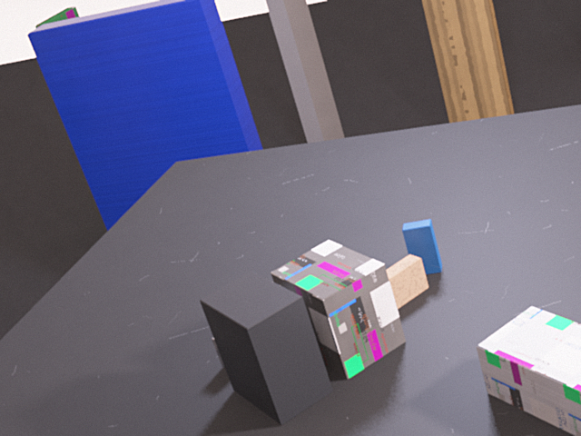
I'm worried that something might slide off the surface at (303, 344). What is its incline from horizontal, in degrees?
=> 90°
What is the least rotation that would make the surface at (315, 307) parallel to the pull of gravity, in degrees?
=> 0°
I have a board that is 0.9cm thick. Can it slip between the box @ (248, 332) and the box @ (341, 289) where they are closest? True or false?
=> true
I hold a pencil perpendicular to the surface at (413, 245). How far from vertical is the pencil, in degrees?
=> 90°
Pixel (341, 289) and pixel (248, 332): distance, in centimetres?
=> 9.5cm
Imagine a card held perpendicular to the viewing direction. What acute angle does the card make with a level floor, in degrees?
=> 67°
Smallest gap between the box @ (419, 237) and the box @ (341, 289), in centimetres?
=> 8.0cm
